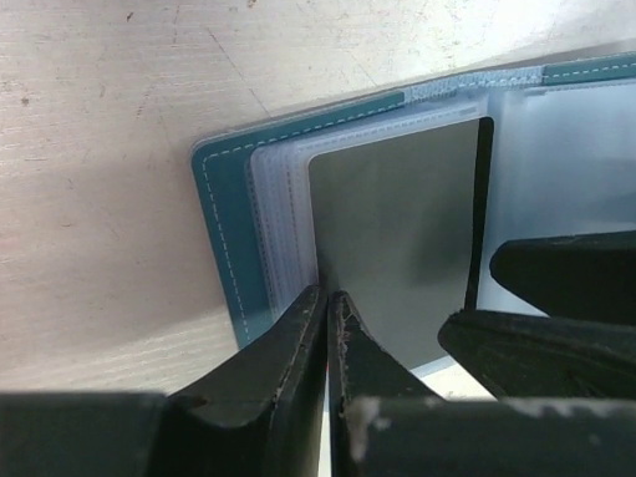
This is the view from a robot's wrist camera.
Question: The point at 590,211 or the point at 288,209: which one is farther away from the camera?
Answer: the point at 590,211

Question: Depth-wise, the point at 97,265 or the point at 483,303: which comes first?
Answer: the point at 97,265

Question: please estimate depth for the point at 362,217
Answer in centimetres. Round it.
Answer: 15cm

